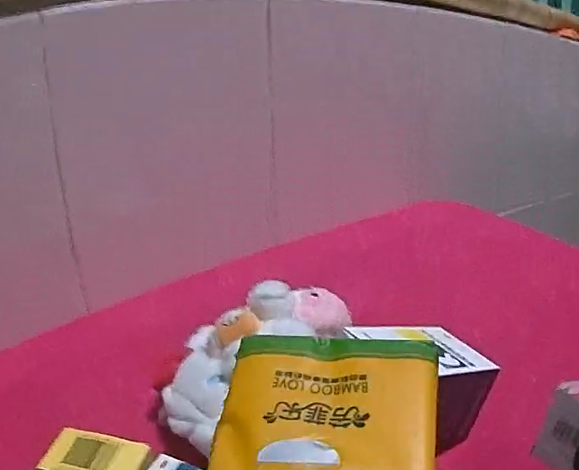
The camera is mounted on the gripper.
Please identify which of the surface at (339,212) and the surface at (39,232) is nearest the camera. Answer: The surface at (39,232)
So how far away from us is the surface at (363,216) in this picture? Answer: 22.9in
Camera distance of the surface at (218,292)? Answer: 17.2in
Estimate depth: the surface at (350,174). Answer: 21.7in
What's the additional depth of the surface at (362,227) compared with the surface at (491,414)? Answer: 10.6in
